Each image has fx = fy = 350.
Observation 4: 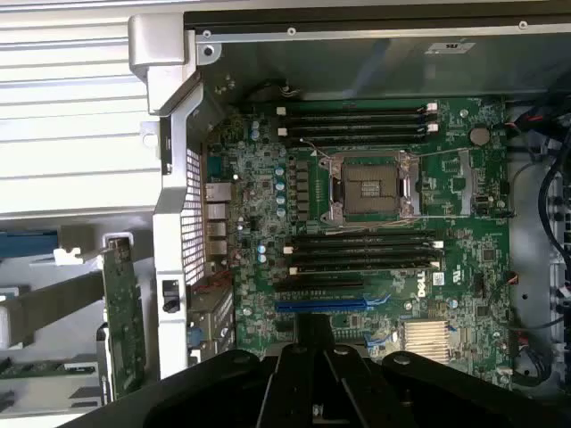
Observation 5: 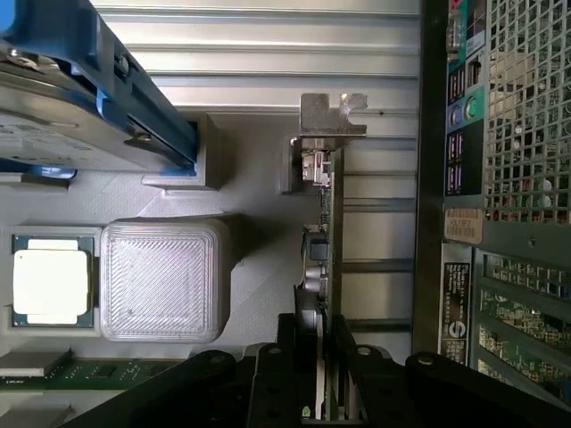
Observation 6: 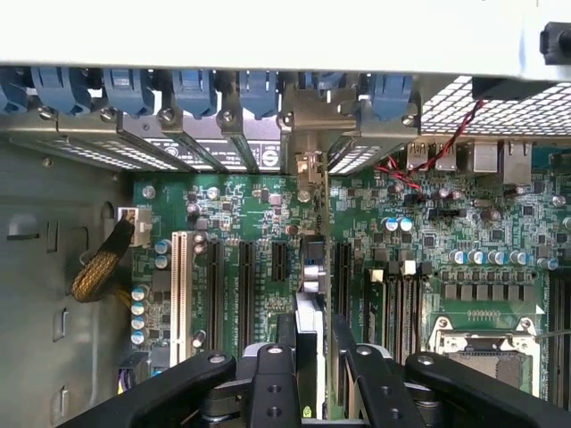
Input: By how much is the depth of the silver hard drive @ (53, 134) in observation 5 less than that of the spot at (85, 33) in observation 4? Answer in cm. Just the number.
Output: 25.2
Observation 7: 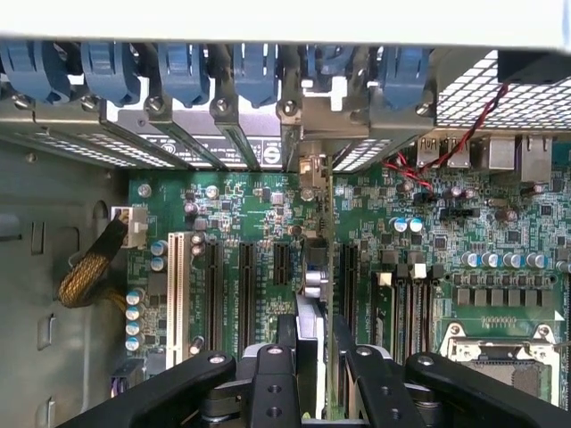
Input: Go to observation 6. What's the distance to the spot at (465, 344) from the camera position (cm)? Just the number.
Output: 22.6
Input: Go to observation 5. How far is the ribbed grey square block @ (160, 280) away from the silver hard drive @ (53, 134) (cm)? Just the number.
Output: 7.7
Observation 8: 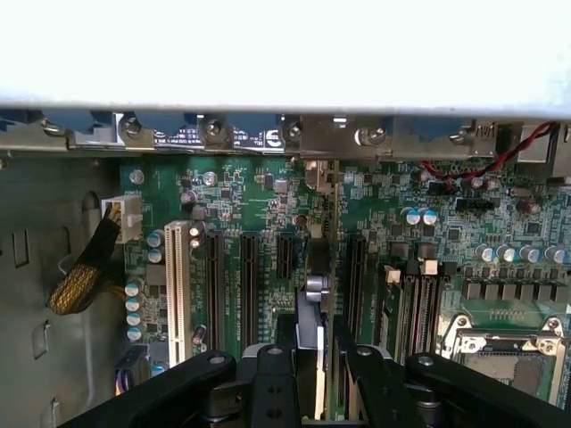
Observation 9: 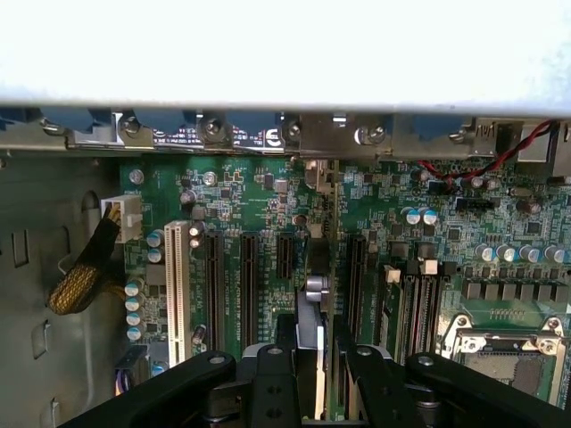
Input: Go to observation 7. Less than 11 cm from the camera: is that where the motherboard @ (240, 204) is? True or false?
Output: False.
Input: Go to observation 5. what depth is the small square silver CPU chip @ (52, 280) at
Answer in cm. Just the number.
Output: 19.8
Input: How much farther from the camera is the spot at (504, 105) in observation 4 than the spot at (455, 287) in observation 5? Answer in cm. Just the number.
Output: 14.2
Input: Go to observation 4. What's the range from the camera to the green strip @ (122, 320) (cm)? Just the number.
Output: 31.7
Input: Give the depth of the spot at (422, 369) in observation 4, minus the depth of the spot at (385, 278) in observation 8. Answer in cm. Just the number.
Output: -9.6
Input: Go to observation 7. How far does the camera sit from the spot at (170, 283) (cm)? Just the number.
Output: 20.5
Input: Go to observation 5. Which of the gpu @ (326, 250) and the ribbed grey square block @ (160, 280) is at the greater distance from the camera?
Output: gpu
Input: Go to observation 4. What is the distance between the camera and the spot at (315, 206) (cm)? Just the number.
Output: 35.5
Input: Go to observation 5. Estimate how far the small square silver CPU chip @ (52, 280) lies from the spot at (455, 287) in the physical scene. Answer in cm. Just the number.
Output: 23.6
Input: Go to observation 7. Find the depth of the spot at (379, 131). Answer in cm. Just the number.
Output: 11.1
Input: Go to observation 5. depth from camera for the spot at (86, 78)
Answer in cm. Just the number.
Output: 7.6
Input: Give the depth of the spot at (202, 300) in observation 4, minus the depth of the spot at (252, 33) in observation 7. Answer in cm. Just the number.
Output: 20.6
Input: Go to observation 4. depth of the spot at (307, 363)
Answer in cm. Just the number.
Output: 9.9
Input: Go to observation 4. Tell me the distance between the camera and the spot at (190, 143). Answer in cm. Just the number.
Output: 27.8
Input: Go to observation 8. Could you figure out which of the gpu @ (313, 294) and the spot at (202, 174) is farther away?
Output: spot at (202, 174)
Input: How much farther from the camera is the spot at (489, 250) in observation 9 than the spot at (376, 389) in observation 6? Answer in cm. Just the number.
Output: 11.2
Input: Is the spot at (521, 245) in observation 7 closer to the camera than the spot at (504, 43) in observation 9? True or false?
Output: False.
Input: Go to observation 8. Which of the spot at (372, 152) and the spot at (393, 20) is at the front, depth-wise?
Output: spot at (393, 20)
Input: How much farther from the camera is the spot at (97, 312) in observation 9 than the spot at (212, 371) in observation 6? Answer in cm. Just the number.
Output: 9.5
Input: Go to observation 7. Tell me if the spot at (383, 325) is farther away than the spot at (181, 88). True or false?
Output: True.
